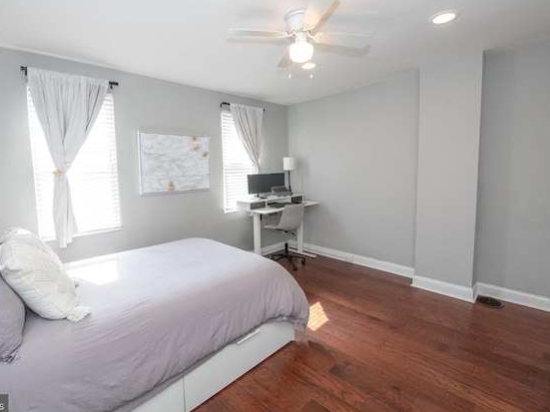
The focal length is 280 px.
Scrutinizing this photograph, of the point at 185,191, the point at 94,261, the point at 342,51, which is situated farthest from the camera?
the point at 185,191

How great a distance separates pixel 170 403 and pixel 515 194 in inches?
141

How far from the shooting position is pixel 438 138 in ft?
10.3

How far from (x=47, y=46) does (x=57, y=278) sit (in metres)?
2.16

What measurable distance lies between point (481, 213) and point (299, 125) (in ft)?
9.30

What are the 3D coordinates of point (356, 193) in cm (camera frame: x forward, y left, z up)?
(418, -120, 19)

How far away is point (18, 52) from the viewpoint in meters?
2.32

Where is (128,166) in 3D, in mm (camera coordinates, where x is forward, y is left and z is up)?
(3047, 1677, 456)

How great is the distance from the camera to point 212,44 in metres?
2.41

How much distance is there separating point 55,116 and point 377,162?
149 inches

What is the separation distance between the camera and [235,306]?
1.85 m

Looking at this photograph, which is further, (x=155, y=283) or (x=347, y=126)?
(x=347, y=126)

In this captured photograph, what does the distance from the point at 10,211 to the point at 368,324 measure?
11.2 ft

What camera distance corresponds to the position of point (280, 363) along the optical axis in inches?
81.9

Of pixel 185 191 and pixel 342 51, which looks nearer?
pixel 342 51

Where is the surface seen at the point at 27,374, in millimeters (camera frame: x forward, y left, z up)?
(1081, 1020, -694)

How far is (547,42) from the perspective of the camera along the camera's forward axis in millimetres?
2719

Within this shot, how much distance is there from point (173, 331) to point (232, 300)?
431 mm

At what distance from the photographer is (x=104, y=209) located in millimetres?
2907

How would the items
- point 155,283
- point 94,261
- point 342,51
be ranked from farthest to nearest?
point 342,51, point 94,261, point 155,283

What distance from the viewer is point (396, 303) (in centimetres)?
303

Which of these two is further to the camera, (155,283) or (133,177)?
(133,177)

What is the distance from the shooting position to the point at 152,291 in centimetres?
170
